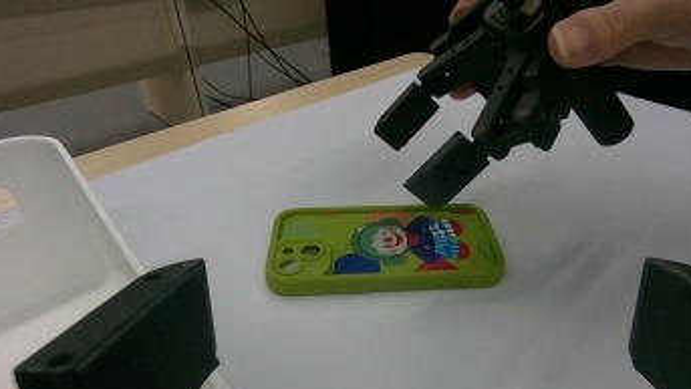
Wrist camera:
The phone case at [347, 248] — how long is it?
That's around 15.0 centimeters.
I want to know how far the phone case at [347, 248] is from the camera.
Maybe 28.9 centimeters.
